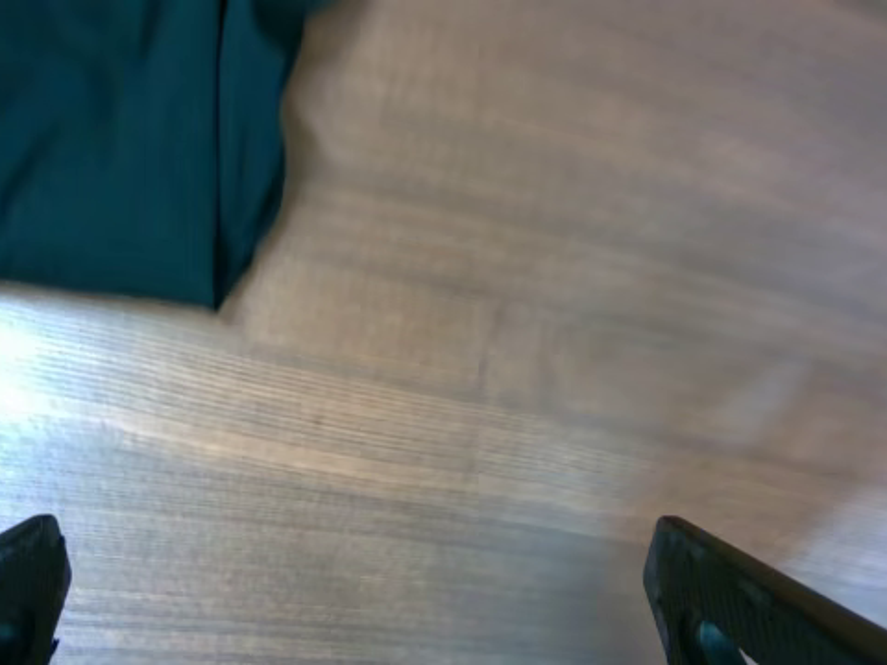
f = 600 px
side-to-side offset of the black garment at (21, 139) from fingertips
128 millimetres to the left.
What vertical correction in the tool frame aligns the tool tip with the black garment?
39 millimetres up.
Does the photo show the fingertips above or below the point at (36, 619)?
Above.
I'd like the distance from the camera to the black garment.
~226 millimetres.
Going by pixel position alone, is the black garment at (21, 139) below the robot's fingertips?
No.
